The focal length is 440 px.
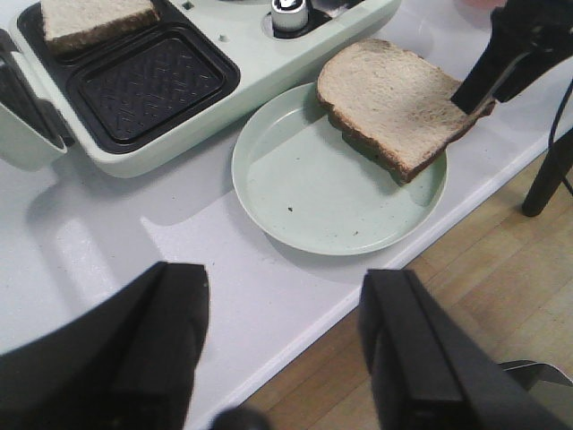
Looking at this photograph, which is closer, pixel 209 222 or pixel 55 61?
pixel 209 222

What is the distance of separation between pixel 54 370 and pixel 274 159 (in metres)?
0.341

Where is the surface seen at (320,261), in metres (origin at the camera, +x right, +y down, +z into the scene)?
(0.026, 0.053, 0.354)

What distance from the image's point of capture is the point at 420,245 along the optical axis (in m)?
0.354

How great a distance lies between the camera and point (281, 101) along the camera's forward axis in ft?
1.375

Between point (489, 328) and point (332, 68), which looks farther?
point (489, 328)

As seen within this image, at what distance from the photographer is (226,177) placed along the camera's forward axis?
40.3 cm

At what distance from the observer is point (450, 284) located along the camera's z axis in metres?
1.110

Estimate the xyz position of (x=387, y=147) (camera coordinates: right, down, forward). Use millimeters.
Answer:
(82, -39, 360)

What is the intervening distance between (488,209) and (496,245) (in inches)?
4.30

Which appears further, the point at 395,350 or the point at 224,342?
the point at 224,342

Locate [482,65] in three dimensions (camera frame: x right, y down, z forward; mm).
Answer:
(141, -93, 320)

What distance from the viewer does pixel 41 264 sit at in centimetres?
37.4

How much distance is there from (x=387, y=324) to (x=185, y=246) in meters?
0.301

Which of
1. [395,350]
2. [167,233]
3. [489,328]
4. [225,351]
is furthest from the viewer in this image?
[489,328]

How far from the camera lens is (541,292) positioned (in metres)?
1.081

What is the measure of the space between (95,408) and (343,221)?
30.4 centimetres

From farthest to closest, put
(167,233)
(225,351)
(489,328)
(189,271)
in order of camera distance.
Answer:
(489,328) > (167,233) > (225,351) > (189,271)

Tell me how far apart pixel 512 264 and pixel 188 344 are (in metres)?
1.200

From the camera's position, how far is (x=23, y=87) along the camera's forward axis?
33.4 centimetres

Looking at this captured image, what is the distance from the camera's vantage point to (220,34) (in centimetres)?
41.6

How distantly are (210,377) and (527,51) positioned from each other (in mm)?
312

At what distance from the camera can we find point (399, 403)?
78 mm
